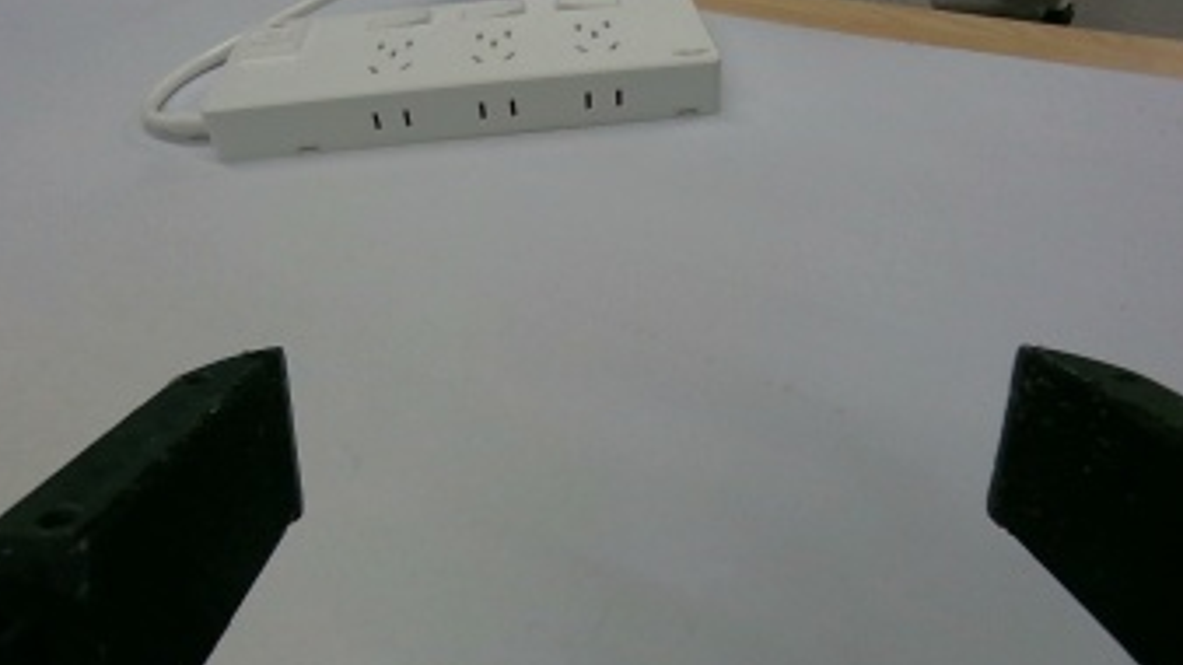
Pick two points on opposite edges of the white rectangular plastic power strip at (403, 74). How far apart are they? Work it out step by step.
Real size ≈ 20.8 cm
Edges: (209, 94), (710, 45)
Size in the image = √((710 − 209)² + (94 − 45)²) = 503 px
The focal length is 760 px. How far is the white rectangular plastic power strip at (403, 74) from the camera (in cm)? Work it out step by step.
Depth = focal length × real size / size in the image = 760 × 20.8 / 503 = 31.4 cm
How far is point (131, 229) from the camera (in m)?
0.288
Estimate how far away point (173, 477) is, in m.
0.071
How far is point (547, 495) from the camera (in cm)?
18.9
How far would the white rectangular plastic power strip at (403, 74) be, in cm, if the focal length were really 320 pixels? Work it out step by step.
Depth = focal length × real size / size in the image = 320 × 20.8 / 503 = 13.2 cm
